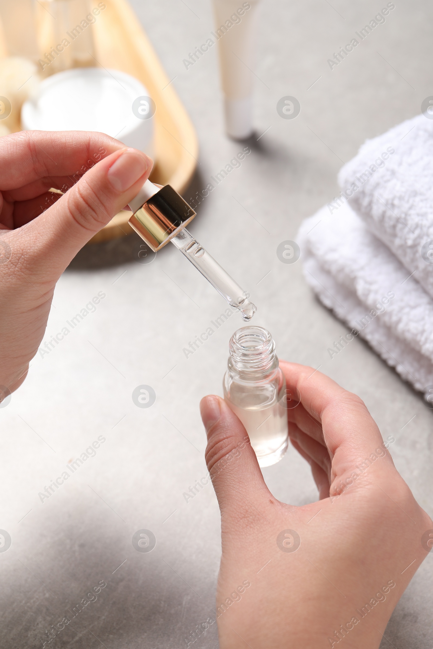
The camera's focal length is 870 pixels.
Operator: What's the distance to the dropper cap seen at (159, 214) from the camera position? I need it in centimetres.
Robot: 28.8
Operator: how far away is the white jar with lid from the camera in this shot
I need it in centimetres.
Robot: 42.2
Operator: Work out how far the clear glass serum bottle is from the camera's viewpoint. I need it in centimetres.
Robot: 31.8
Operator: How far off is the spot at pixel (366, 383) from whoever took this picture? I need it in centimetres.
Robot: 36.8
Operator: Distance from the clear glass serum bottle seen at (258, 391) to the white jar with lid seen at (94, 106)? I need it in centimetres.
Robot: 18.3
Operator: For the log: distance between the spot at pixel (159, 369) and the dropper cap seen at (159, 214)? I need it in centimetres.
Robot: 10.6
